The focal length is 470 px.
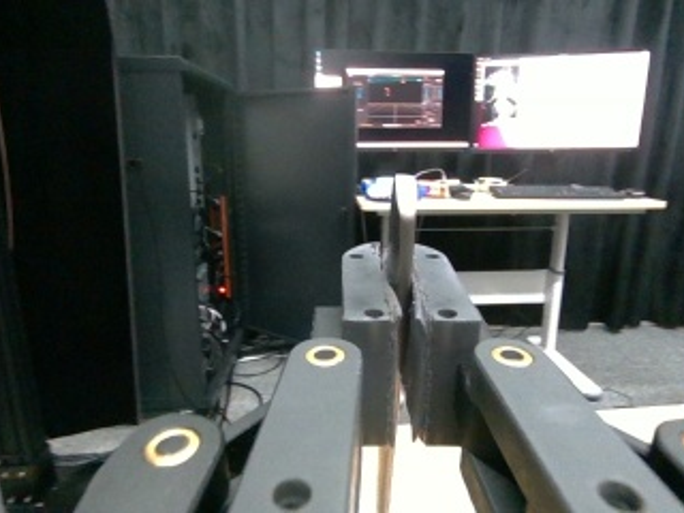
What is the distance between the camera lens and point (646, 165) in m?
2.045

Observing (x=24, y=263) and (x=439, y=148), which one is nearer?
(x=24, y=263)

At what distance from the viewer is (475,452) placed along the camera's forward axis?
7.4 cm

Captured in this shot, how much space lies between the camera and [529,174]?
6.155ft

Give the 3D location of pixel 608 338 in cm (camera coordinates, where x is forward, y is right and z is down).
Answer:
(213.8, 123.9, 38.4)

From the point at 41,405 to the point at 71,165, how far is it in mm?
654

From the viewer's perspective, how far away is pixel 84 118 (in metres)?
1.087

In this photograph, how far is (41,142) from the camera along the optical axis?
3.559 feet

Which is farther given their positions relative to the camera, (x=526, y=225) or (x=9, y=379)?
(x=526, y=225)

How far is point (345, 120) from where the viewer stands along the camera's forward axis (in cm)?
150.4

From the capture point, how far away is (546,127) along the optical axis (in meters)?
1.690

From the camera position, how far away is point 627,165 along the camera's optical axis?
2.026 metres

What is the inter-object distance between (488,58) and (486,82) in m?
0.079

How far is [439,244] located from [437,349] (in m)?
1.948

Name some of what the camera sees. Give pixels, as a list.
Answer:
- thin metal utensil [402,229]

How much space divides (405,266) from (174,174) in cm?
131.4

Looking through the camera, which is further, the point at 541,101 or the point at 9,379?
the point at 541,101

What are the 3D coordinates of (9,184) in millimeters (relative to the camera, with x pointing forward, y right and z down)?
(1091, -782, -169)
